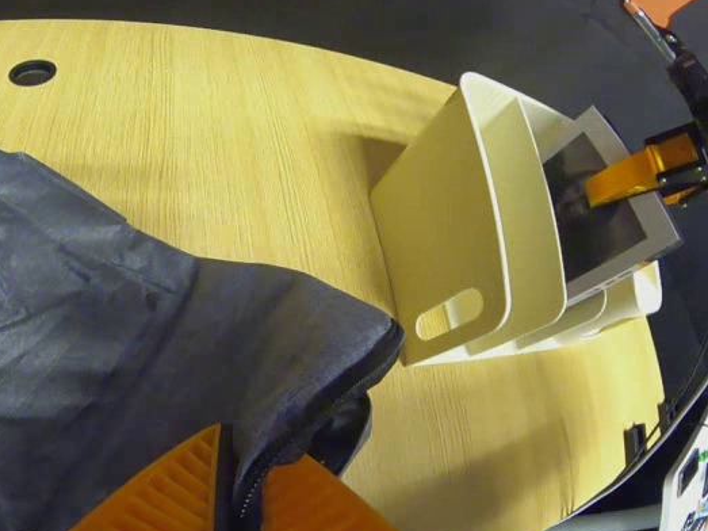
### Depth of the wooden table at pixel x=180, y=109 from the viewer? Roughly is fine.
approximately 41 cm

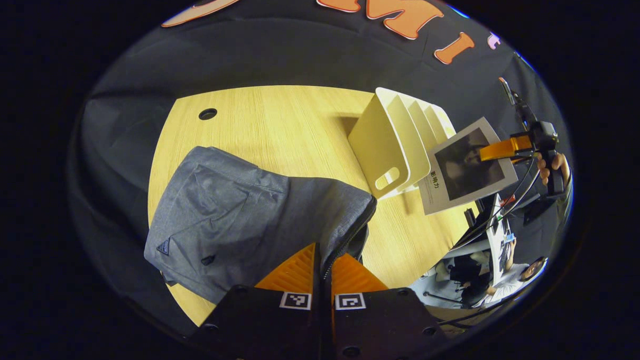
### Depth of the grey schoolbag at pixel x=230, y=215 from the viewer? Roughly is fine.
approximately 26 cm

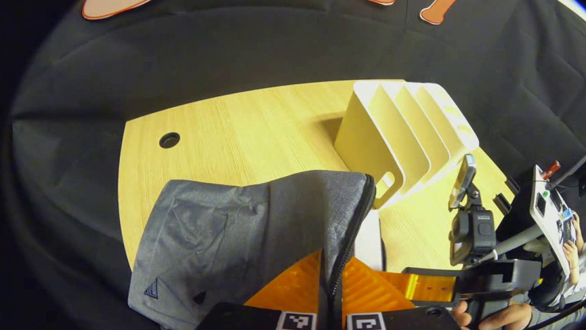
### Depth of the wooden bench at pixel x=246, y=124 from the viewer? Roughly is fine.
approximately 54 cm

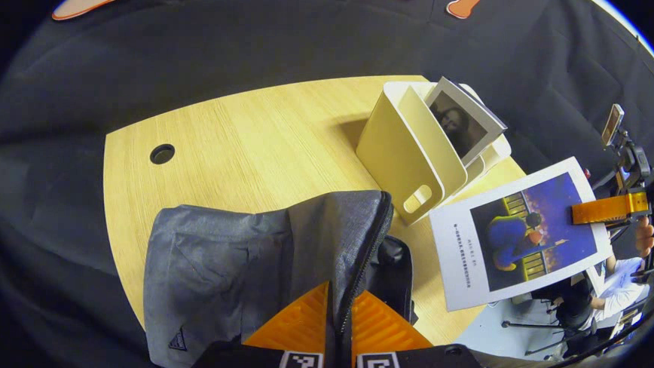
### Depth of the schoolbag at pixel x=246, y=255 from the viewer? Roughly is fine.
approximately 32 cm

